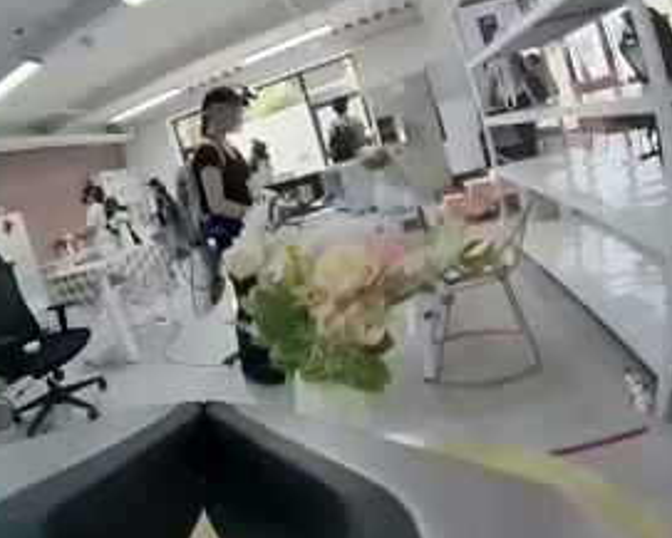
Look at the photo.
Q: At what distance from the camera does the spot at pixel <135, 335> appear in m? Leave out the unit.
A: 2.98
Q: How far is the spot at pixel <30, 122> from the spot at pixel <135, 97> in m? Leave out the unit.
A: 1.45
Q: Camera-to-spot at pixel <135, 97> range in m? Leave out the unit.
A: 3.80
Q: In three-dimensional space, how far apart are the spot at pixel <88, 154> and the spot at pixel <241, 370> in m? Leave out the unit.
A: 4.43
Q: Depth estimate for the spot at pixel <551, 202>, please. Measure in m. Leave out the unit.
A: 2.90
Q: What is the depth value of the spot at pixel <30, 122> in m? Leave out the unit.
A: 3.38
